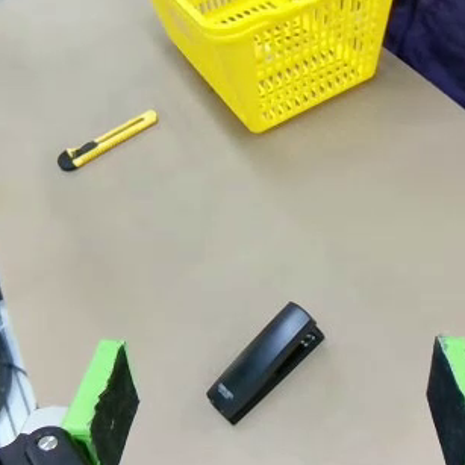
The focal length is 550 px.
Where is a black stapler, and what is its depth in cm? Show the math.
Location: (293, 333)
Endpoints: (217, 409), (309, 317)
Span in pixels = sqrt((309 - 217)^2 + (409 - 317)^2) = 130 px
Actual span ≈ 11.2 cm
Depth = focal length * actual span / span in pixels = 550 * 11.2 / 130 = 47.4 cm
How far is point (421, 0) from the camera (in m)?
0.74
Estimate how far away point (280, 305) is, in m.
0.53
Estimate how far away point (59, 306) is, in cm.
55.3
